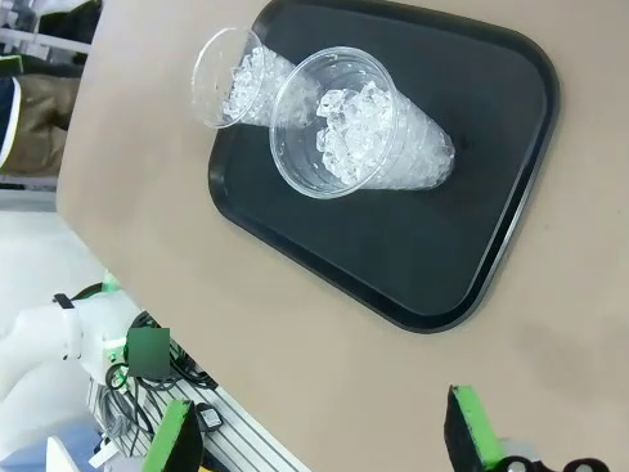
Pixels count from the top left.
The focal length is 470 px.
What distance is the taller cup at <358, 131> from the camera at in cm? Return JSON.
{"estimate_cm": 29.9}
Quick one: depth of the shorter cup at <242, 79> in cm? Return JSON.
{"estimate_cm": 41.1}
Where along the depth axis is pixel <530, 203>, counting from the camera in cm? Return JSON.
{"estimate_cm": 33.6}
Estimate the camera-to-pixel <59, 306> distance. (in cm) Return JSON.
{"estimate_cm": 72.2}
